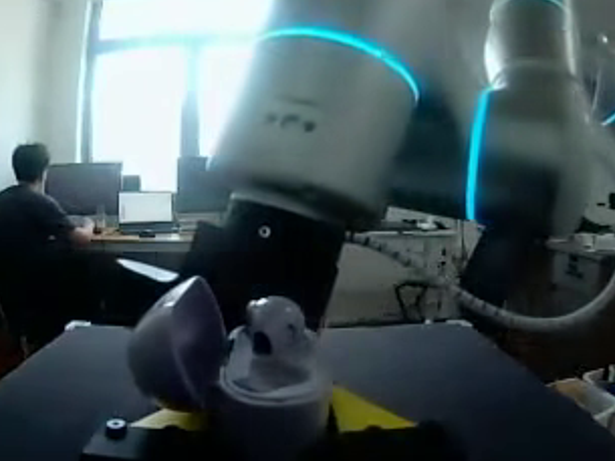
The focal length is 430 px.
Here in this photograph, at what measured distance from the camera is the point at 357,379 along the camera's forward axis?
49.5cm

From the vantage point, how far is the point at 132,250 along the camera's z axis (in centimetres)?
202.3

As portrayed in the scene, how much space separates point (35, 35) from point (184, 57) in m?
1.186

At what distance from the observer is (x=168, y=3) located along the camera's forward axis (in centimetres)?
271.1

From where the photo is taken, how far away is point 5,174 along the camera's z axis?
2225mm

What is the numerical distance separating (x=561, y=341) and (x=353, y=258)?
121.4 cm

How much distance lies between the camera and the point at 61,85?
8.836 ft

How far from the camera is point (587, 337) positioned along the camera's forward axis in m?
1.413

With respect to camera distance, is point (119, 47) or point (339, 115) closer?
point (339, 115)

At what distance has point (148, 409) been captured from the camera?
1.305ft

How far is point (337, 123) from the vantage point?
0.181 m

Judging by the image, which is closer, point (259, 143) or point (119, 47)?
point (259, 143)

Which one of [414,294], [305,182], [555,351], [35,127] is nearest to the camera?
[305,182]

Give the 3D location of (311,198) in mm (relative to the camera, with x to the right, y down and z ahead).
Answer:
(2, -14, 184)

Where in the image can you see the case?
(253, 375)

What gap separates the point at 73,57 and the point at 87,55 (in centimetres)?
11.5

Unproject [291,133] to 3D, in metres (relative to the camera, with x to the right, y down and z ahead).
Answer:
(-0.007, -0.042, 0.180)

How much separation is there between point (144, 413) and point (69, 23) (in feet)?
10.941
